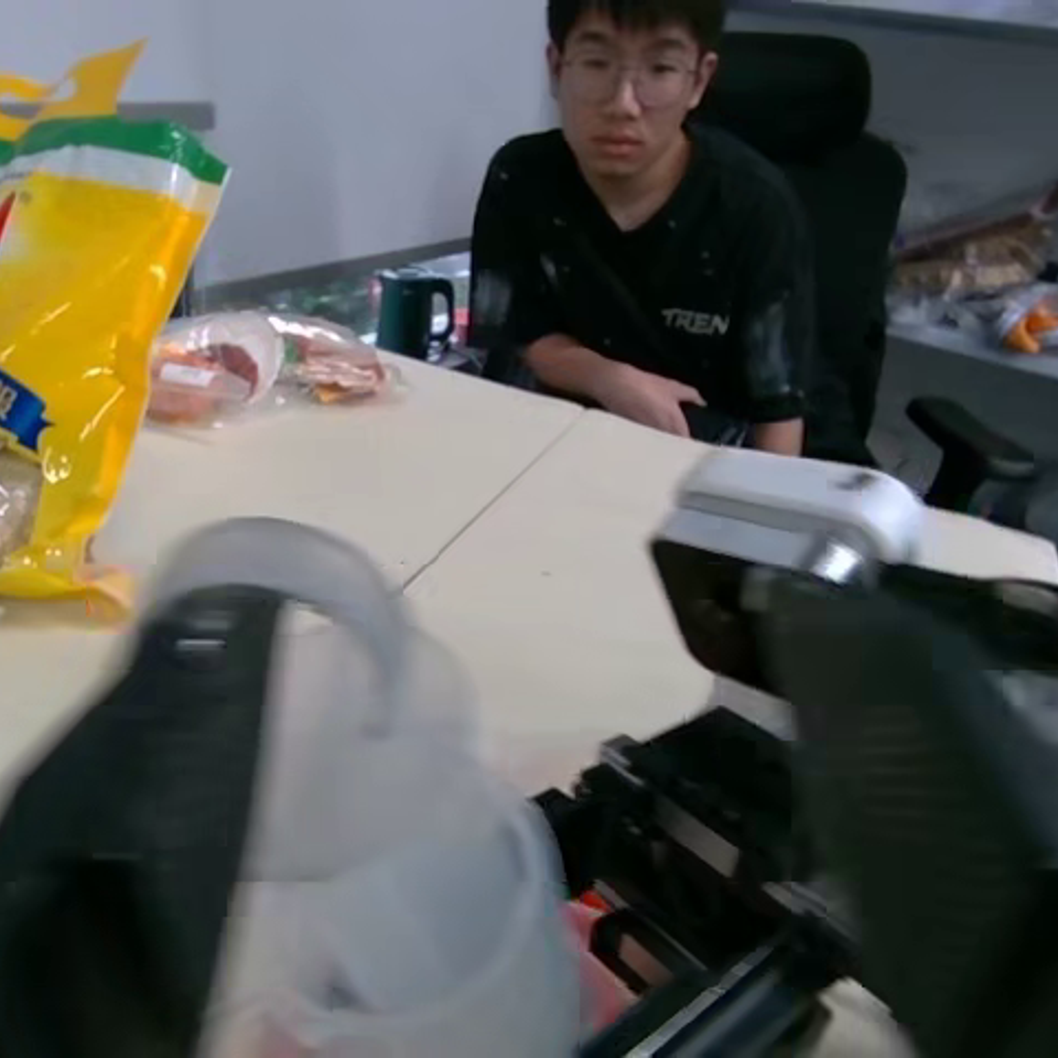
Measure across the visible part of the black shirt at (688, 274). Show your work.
Physical size ≈ 39.3 cm
Edges: (474, 274), (810, 274)
Size in pixels = 810 - 474 = 336 px
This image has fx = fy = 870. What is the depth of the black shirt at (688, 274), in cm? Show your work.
Distance from the camera = focal length * physical size / size in pixels = 870 * 39.3 / 336 = 101.8 cm
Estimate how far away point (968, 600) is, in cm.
14.0
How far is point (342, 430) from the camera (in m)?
0.666
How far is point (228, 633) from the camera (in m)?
0.087
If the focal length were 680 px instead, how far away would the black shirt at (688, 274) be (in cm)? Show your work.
Distance from the camera = focal length * physical size / size in pixels = 680 * 39.3 / 336 = 79.5 cm
